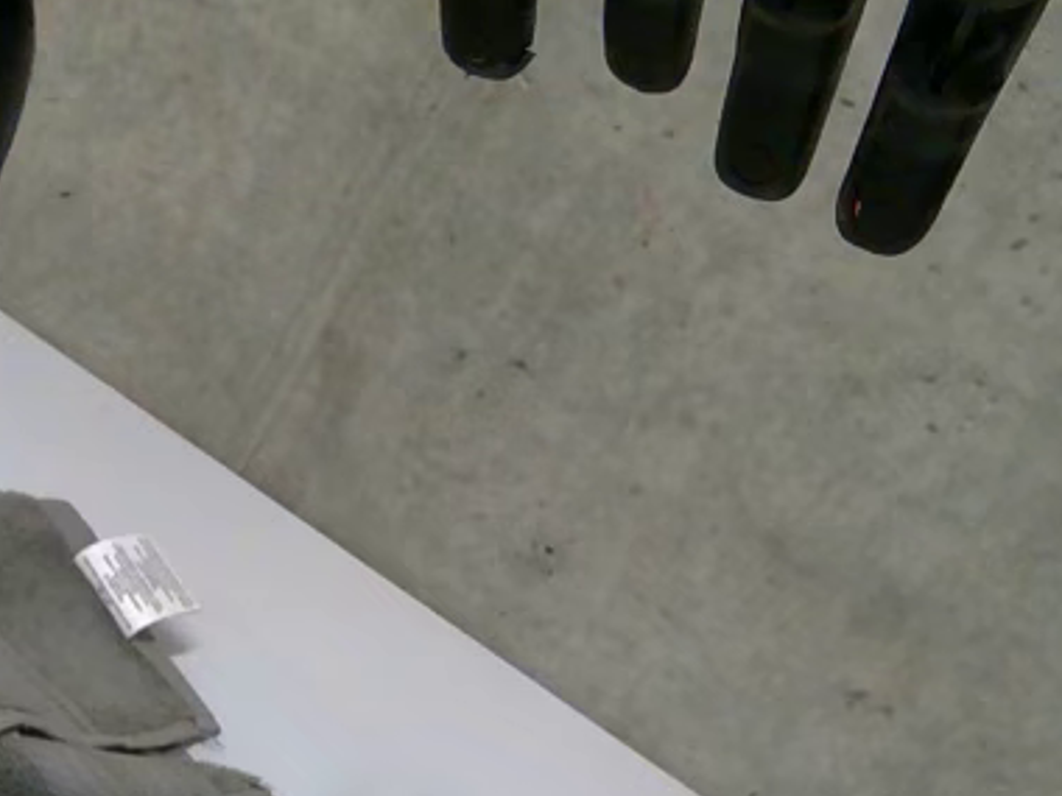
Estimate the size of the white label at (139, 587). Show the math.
True size: about 4.3 cm
Edges: (107, 540), (160, 618)
Size in the image = sqrt((160 - 107)^2 + (618 - 540)^2) = 94 px
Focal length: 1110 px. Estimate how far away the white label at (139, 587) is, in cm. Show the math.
Depth = focal length * true size / size in the image = 1110 * 4.3 / 94 = 50.8 cm
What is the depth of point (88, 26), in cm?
75.8
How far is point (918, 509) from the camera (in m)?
0.630
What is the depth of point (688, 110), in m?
0.639
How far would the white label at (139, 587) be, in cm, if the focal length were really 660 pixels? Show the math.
Depth = focal length * true size / size in the image = 660 * 4.3 / 94 = 30.2 cm
